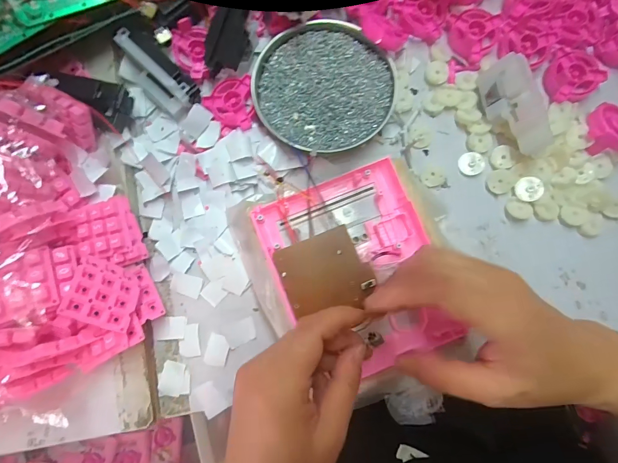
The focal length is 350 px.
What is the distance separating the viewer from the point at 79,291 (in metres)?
0.266

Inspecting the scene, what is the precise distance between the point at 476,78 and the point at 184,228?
330mm

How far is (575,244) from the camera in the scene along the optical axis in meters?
0.333

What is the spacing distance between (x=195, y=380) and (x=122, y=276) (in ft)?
0.377

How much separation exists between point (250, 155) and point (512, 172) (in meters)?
0.255

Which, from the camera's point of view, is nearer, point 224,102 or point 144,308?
point 144,308

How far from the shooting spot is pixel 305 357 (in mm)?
194

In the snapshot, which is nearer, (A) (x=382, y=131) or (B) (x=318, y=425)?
(B) (x=318, y=425)

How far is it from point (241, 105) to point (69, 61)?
178 millimetres

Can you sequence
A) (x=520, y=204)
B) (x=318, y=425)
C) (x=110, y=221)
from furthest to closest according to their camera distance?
(x=520, y=204) > (x=110, y=221) > (x=318, y=425)

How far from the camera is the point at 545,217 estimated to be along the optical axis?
1.097 ft

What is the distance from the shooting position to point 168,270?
33.2cm

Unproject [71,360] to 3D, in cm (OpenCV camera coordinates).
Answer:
(-19.8, 10.7, 28.8)

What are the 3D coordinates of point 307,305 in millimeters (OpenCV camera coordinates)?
(-1, 62, 290)

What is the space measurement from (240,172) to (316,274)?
125 millimetres

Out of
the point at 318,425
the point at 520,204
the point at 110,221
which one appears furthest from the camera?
the point at 520,204

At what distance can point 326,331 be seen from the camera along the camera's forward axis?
0.672 feet

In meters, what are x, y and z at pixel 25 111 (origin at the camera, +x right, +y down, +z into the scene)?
(-0.228, -0.096, 0.278)

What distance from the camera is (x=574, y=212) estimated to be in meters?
0.330

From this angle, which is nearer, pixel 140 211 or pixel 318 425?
pixel 318 425

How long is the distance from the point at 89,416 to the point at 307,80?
37.4cm

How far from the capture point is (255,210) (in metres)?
0.303

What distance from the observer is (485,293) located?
191 mm
